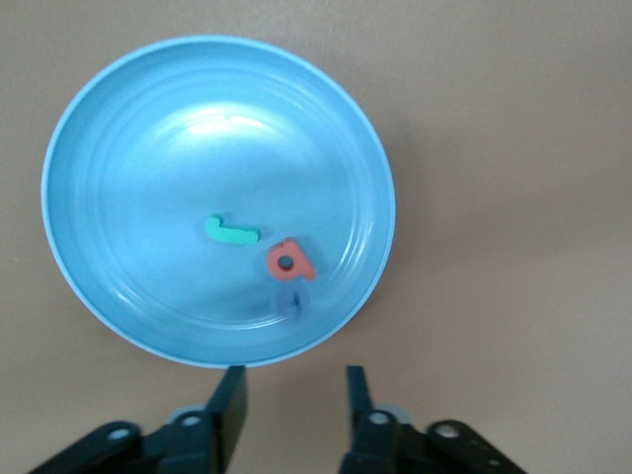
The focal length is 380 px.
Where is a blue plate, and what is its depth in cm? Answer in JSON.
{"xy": [119, 148], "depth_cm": 22.0}
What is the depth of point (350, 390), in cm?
13.8
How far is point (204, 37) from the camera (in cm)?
19.1
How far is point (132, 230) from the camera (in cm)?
23.6
